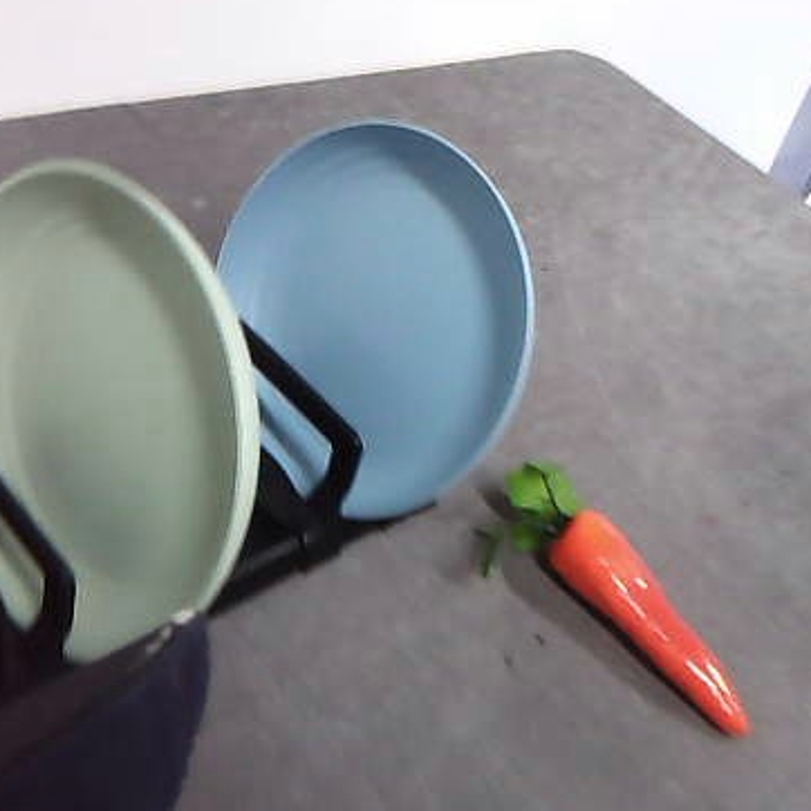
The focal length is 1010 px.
**Tell me whether the jaws would still fall short of the blue plate seen at (x=373, y=249) once pushed 20 centimeters along their axis. Answer yes or no.**
Yes

**How far ahead along the tool axis is the carrot seen at (x=581, y=545) from the TCP? Report lengths in cm.**
Approx. 37.7 centimeters

**Identify whether the carrot seen at (x=581, y=545) is left or right of the gripper in the image.**
Right

**does the gripper need to shift left to line up with the blue plate seen at (x=373, y=249)
Answer yes or no.**
Yes

**how far is the green plate seen at (x=88, y=361) in front of gripper along the direction its pointing
Report lengths in cm.**
Approx. 30.9 centimeters

